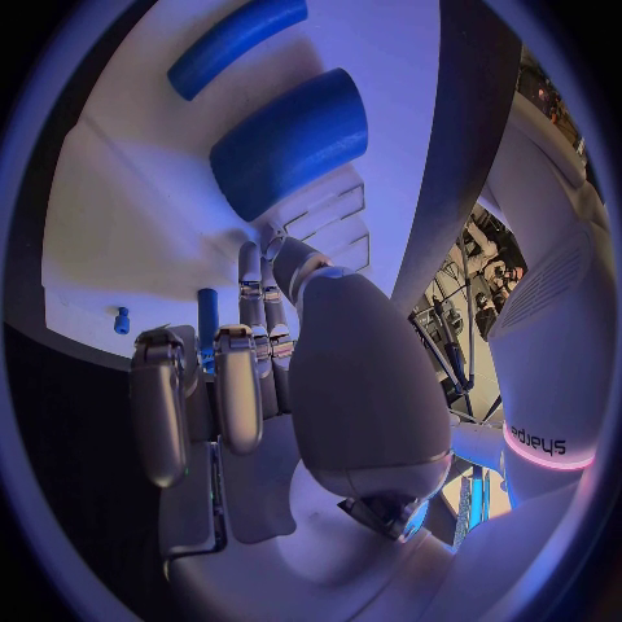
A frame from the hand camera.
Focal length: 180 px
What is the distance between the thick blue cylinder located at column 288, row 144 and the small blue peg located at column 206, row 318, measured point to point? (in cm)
Looks like 10.2 cm.
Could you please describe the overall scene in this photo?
A robotic hand with grey and metallic fingers reaches over a pale work surface that holds several blue objects, in a round, fisheye-style view. On the right is a light-coloured robot arm, with a cluttered background that includes what look like dark tripod legs. The scene has a bluish-purple tint.
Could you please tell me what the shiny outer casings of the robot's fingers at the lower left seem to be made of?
Metal, or metallic-finished plastic
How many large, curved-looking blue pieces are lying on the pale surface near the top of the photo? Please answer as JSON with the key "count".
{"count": 2}
